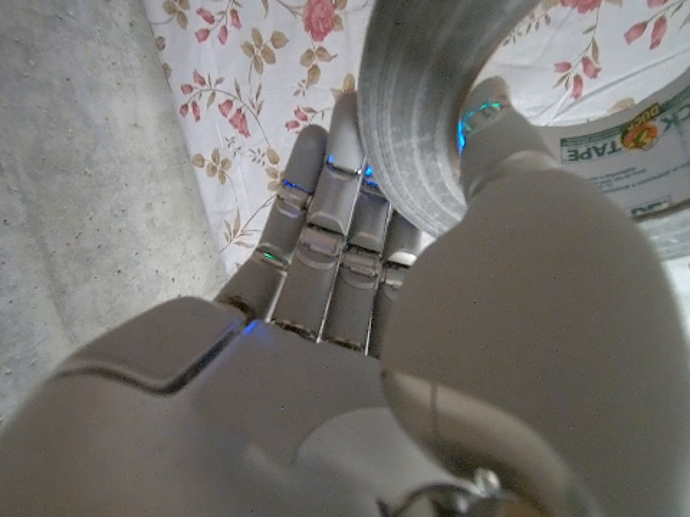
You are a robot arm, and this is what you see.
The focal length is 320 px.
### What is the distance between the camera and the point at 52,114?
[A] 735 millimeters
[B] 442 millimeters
B

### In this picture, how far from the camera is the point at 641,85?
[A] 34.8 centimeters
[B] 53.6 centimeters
A

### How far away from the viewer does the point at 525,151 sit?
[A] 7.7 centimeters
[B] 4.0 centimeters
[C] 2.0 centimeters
A

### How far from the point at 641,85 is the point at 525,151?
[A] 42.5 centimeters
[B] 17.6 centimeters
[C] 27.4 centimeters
A

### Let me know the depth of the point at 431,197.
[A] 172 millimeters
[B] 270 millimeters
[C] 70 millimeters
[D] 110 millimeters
D

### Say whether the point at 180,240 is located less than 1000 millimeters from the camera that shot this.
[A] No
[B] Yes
B

